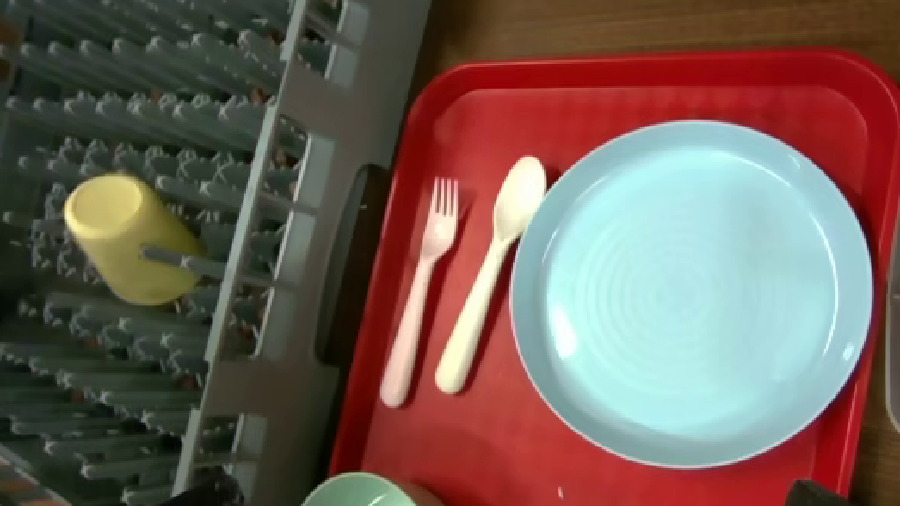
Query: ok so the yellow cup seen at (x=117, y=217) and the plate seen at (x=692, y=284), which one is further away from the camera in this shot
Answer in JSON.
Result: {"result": "yellow cup"}
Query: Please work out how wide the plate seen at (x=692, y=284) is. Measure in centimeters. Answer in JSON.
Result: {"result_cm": 18.4}
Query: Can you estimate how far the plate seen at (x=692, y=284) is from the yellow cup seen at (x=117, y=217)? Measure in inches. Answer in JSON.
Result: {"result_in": 15.4}
